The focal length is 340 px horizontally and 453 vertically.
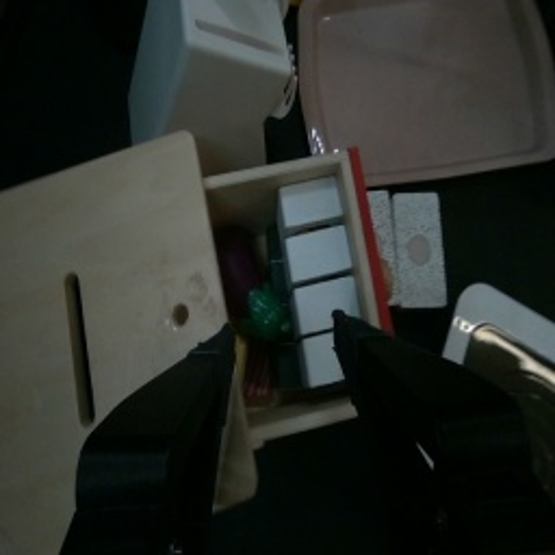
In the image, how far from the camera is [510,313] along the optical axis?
0.313m

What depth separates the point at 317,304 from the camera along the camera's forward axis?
190 mm

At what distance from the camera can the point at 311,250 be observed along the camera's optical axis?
191mm

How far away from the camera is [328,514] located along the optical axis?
0.910 feet

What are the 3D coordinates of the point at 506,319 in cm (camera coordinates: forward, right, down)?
(31.2, 21.1, 2.8)

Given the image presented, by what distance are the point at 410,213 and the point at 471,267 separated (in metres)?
0.074

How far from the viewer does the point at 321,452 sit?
0.284 meters

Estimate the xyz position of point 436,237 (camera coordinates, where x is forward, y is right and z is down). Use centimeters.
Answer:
(31.4, 14.7, -3.0)

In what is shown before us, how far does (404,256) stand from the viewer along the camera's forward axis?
30.9 cm

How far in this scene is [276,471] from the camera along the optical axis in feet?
0.914

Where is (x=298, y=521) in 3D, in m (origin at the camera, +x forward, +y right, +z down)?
(0.275, 0.016, 0.148)

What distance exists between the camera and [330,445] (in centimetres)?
28.5

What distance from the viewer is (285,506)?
0.906 ft
